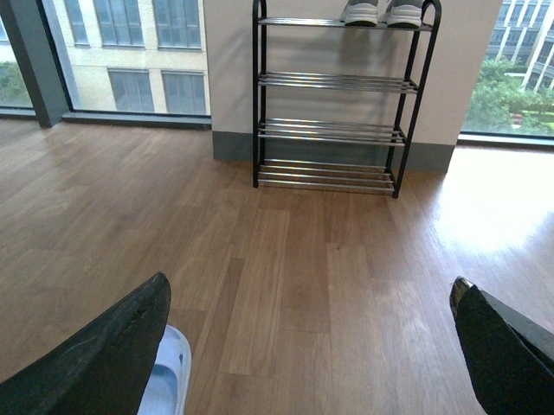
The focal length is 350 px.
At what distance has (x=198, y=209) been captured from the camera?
3.466ft

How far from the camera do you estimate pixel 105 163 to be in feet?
4.323

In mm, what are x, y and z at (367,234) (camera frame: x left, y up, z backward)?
(-254, -63, -967)

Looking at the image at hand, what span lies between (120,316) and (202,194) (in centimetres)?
108.8

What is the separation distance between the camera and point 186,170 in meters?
1.283

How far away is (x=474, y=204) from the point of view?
3.637 feet

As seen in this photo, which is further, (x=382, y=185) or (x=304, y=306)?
(x=382, y=185)

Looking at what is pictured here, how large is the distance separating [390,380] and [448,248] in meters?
0.450

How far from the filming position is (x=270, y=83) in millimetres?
1121

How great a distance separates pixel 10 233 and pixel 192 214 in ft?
1.594

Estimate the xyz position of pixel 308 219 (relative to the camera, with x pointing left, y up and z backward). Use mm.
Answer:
(-94, -21, -1023)

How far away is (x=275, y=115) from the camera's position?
1.305 meters

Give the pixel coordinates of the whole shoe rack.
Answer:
(333,130)

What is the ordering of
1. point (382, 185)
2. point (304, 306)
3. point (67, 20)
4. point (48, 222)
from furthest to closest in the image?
point (67, 20) → point (382, 185) → point (48, 222) → point (304, 306)

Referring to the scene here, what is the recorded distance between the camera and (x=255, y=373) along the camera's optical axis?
609 millimetres

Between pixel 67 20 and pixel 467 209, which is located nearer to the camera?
pixel 467 209

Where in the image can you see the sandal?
(164, 380)

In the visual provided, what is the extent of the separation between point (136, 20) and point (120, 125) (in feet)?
1.618

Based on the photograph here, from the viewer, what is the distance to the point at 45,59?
5.314 ft
